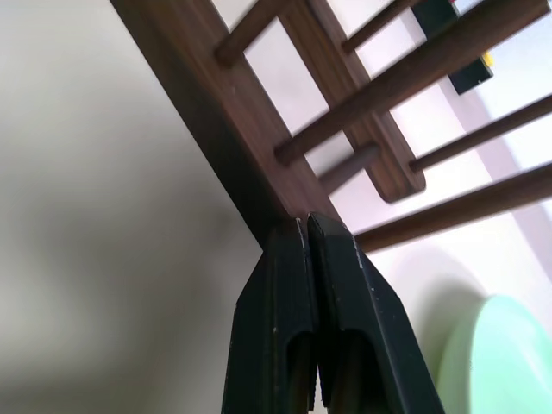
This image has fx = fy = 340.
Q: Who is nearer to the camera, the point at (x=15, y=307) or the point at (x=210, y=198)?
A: The point at (x=15, y=307)
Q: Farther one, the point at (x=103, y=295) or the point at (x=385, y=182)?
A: The point at (x=385, y=182)
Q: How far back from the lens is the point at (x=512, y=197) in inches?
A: About 3.3 inches
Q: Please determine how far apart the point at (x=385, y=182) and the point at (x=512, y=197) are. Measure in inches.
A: About 4.7 inches
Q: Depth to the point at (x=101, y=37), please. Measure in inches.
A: About 4.7 inches
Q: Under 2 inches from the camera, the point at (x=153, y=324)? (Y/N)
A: N
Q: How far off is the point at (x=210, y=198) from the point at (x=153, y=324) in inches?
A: About 1.8 inches
